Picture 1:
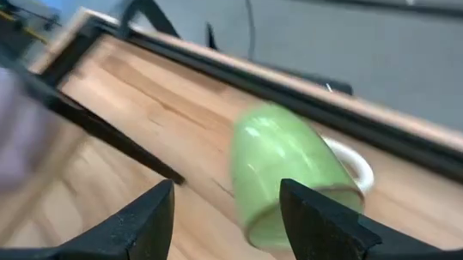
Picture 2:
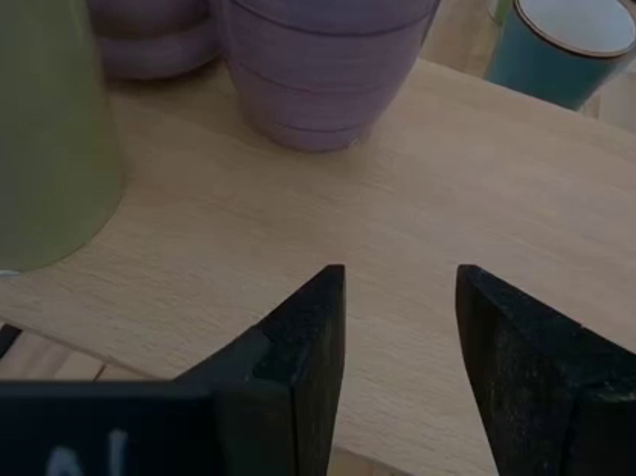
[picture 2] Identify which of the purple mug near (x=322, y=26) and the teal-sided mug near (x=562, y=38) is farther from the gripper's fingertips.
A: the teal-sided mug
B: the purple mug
A
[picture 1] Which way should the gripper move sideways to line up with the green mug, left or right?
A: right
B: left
A
